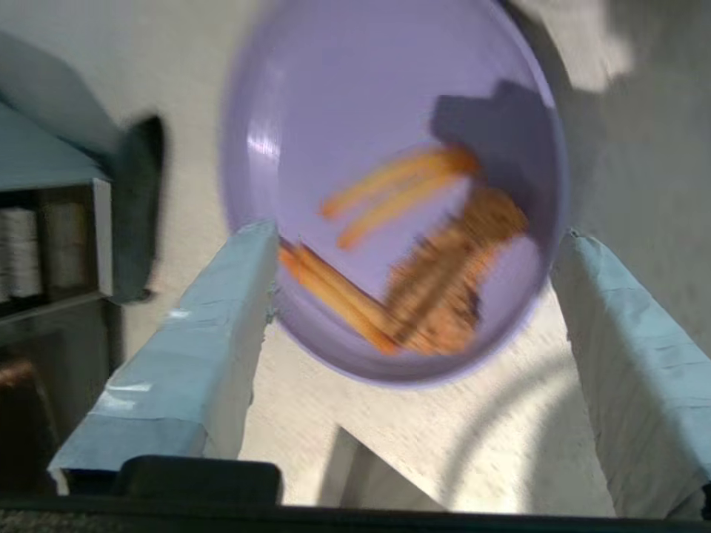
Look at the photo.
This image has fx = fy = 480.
Comparing point (x=466, y=474) with point (x=436, y=278), the object at greater depth is point (x=466, y=474).
Weighing point (x=464, y=140) against point (x=388, y=451) for camera distance, the nearer is point (x=464, y=140).
Relative to the camera, point (x=328, y=262) sits at a depth of 274 millimeters.
The camera sees point (x=414, y=426) at a depth of 270 millimeters.
The straight-line distance between point (x=414, y=426) and point (x=49, y=73) is 402 millimeters.
Point (x=49, y=73) lies at roughly 399 millimeters from the camera.
The Euclidean distance from point (x=328, y=262) to point (x=464, y=140) measures 106 millimeters.
